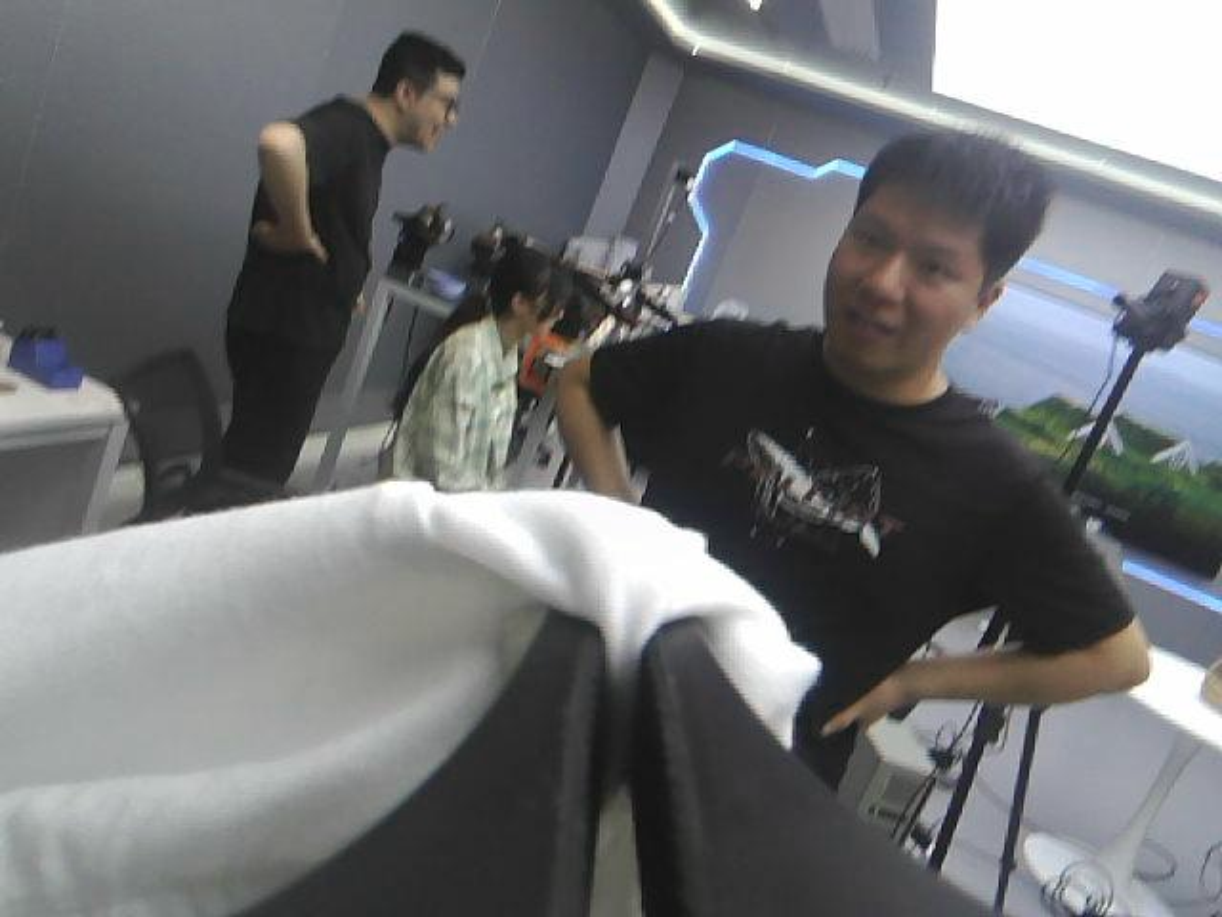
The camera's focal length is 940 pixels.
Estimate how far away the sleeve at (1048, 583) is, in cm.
86.5
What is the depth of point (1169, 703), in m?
2.43
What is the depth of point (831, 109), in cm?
502.4
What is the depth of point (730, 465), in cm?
99.0
